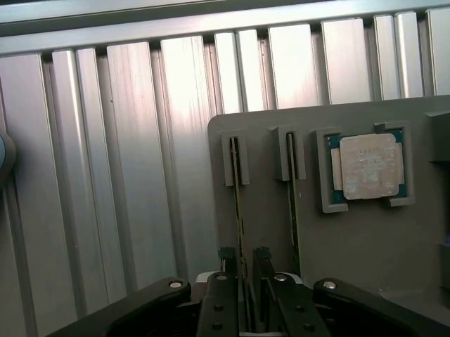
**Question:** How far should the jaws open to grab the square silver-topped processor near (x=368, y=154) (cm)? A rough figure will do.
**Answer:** Best guess: 4 centimeters.

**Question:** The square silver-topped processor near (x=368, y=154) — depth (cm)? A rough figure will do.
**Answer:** It's about 18 centimeters away.

